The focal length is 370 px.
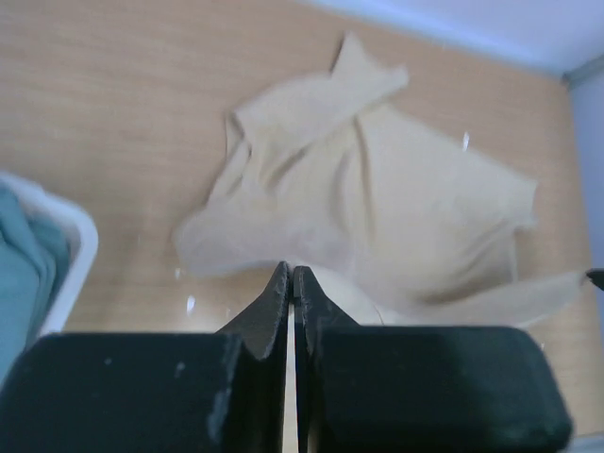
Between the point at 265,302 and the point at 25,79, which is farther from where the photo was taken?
the point at 25,79

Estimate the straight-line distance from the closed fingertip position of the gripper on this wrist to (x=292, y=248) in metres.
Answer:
0.356

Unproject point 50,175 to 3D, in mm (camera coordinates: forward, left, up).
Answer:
(420, 289, 61)

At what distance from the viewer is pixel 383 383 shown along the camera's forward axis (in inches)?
1.22

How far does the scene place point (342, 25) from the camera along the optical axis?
60.8 cm

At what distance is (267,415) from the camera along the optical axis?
59 mm

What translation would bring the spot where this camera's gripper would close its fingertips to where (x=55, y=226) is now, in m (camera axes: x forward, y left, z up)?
(0.181, 0.220, 0.021)

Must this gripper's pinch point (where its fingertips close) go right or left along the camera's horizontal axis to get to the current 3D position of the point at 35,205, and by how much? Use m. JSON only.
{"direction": "left", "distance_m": 0.229}

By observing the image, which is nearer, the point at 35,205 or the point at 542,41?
the point at 35,205

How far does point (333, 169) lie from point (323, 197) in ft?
0.161

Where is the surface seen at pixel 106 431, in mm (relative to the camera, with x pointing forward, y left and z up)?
(28, 15, -16)

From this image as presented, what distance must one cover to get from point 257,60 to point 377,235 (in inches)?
12.29

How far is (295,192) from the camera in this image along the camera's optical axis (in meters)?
0.523

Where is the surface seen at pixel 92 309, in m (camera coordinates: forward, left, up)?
(0.411, 0.235, -0.090)

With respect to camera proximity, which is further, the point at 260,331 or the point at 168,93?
the point at 168,93

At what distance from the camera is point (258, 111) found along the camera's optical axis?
0.525m

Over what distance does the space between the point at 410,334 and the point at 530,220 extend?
765 mm

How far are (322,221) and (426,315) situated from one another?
0.709 feet

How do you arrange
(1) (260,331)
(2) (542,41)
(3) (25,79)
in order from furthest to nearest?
(2) (542,41)
(3) (25,79)
(1) (260,331)

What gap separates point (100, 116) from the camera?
0.451 m

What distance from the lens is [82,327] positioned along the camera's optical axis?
404mm

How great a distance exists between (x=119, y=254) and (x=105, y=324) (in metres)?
0.080

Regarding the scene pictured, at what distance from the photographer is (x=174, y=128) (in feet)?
1.573

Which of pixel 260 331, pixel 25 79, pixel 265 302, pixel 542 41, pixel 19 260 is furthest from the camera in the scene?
pixel 542 41

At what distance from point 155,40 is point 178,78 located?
6.1 cm

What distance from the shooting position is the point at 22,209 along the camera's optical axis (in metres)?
0.310

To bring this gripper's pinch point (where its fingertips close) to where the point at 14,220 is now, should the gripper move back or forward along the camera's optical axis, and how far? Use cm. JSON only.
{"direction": "forward", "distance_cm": 14.8}
